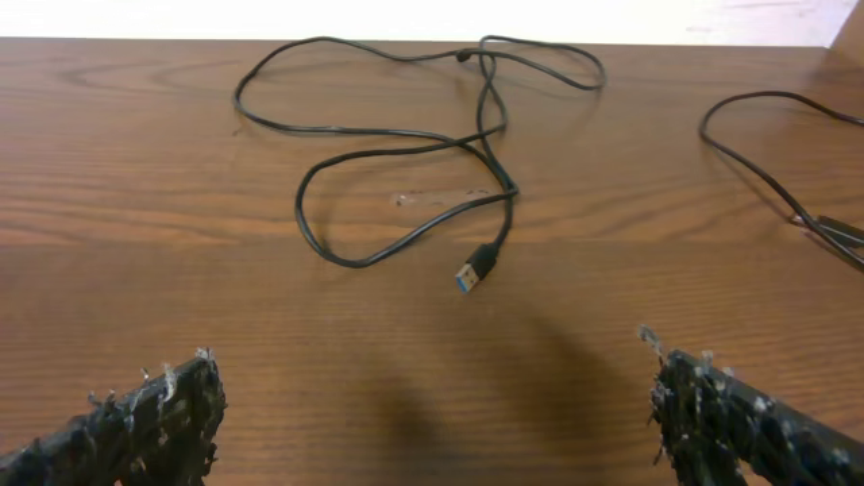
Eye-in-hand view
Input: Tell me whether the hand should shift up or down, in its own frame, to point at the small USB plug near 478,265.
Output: down
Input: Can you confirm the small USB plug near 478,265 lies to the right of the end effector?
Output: yes
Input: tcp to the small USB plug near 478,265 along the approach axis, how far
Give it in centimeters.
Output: 16.2 centimeters
